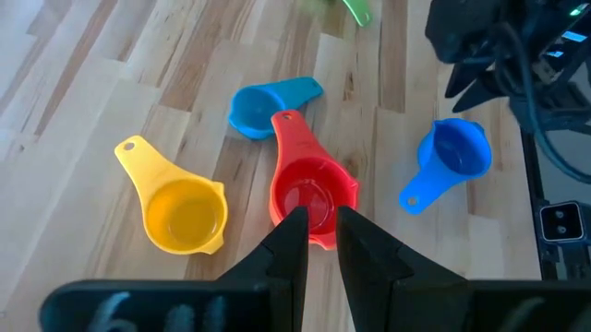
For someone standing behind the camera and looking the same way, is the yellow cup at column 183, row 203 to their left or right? left
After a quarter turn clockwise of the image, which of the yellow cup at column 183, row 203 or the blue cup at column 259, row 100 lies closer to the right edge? the blue cup
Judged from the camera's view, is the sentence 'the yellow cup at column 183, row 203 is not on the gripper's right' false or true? true
